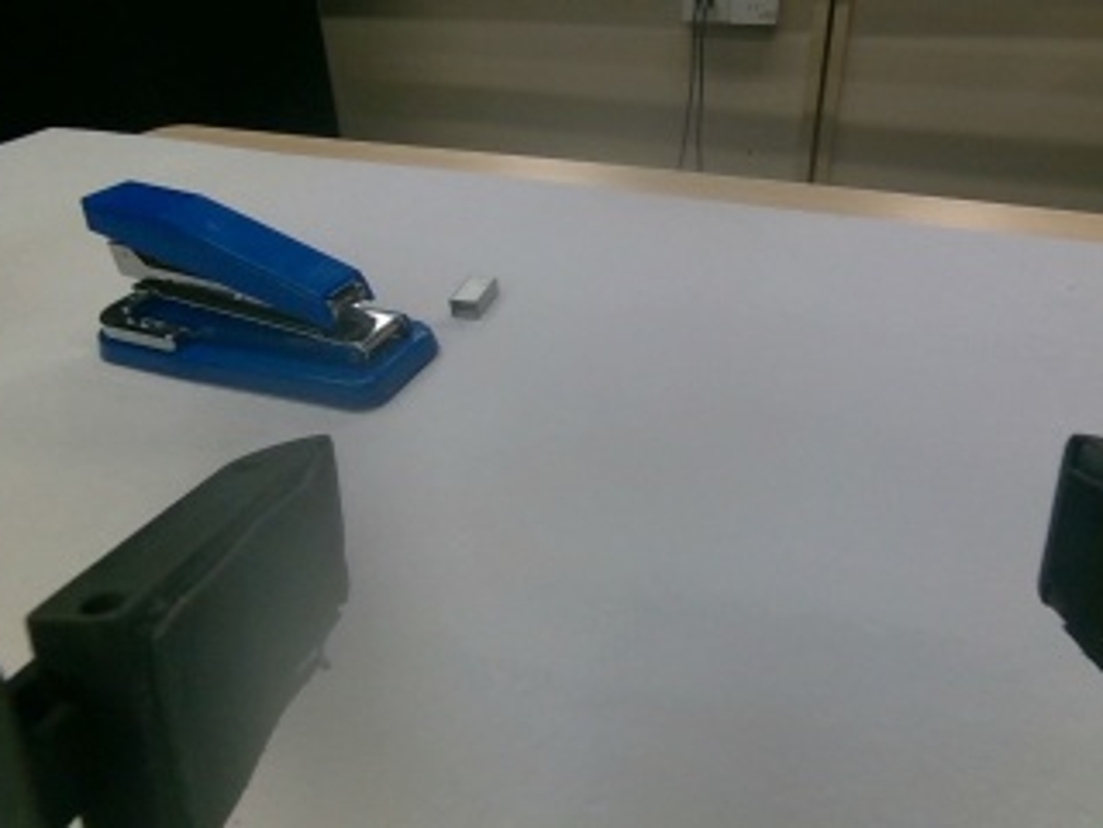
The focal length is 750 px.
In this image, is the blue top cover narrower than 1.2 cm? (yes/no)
no
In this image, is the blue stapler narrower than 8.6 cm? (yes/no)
yes
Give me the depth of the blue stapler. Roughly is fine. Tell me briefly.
That's 27 cm.
